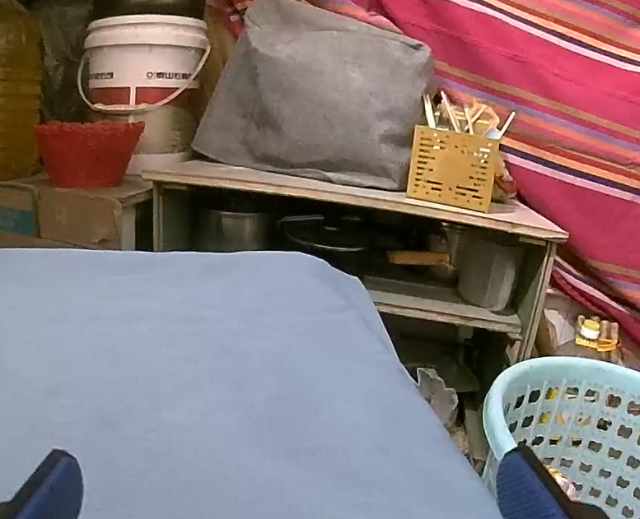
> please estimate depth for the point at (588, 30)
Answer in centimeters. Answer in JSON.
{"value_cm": 104.1}
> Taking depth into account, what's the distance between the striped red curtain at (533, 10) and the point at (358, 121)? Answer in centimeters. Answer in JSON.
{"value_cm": 58.9}
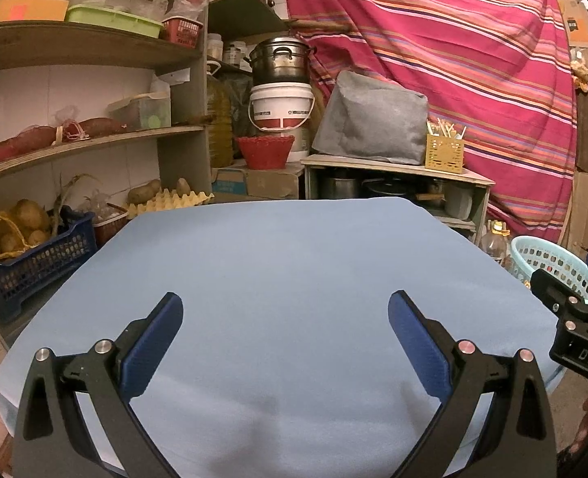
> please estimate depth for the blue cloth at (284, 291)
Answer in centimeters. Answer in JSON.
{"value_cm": 30.1}
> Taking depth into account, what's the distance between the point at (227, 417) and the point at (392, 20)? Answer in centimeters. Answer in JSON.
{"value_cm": 147.4}
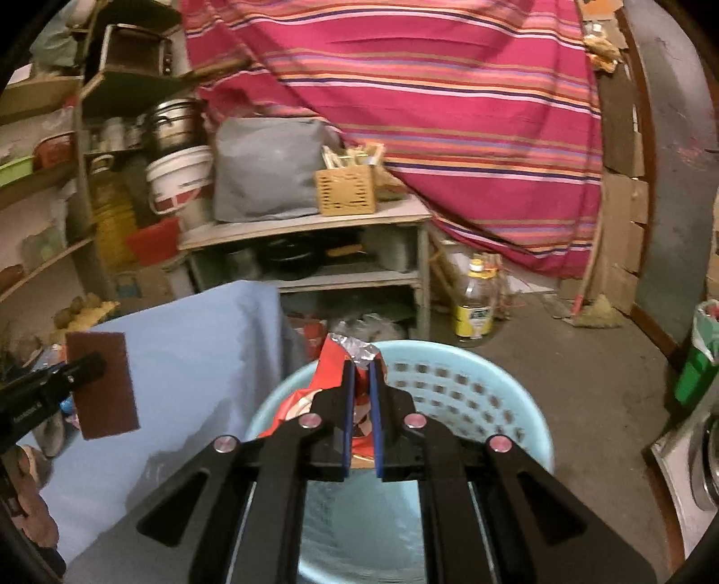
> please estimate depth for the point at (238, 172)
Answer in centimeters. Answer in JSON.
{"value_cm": 74.9}
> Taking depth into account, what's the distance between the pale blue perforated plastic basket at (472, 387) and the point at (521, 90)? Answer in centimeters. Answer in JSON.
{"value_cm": 114.2}
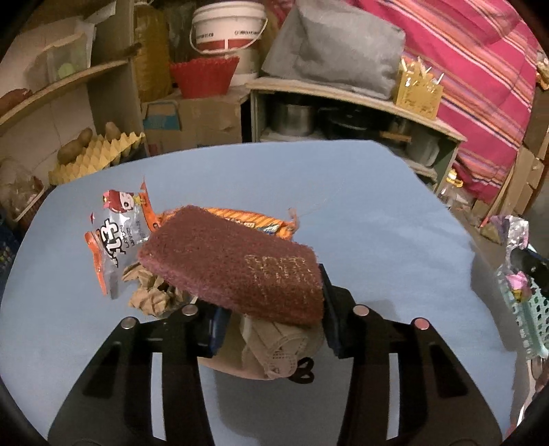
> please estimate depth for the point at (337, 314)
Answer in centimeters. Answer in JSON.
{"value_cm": 7.5}
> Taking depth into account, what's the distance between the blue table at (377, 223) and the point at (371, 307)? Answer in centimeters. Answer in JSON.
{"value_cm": 10.4}
